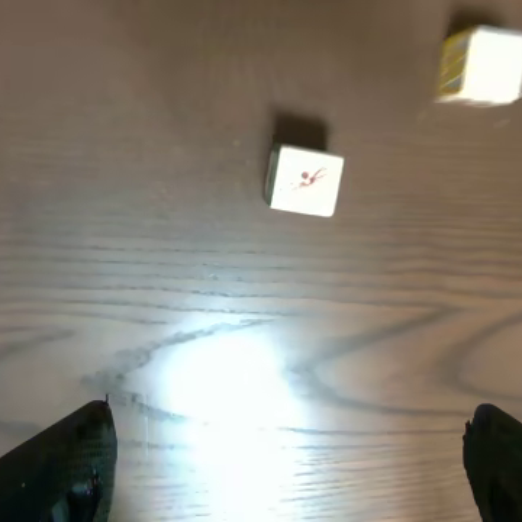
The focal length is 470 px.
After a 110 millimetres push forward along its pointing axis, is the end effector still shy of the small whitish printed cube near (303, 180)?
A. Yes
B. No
A
